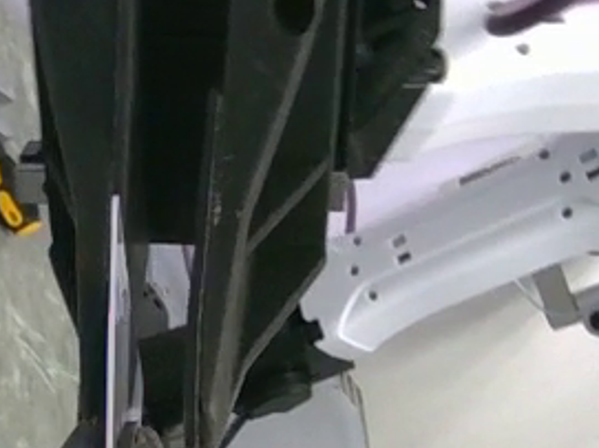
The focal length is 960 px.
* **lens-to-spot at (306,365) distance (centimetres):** 56
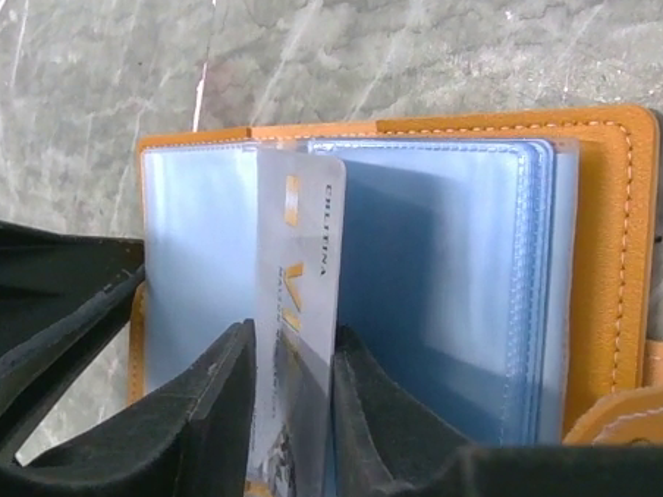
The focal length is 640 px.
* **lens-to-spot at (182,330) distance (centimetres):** 18
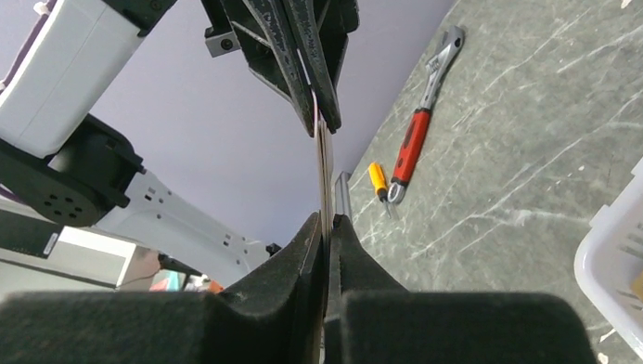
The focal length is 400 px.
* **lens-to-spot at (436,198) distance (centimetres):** 46
